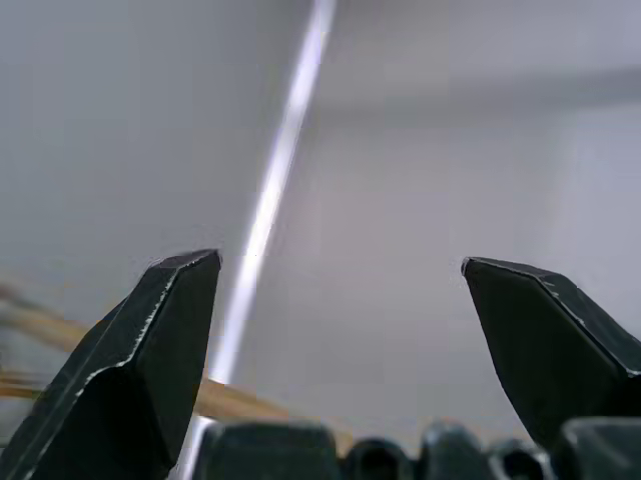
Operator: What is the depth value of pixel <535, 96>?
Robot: 82.8 cm.
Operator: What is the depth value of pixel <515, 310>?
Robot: 8.0 cm.
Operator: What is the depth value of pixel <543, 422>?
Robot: 7.3 cm.
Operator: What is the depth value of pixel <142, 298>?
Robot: 6.9 cm.
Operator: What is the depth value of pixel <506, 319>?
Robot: 8.3 cm.
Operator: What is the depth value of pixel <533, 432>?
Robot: 7.6 cm.
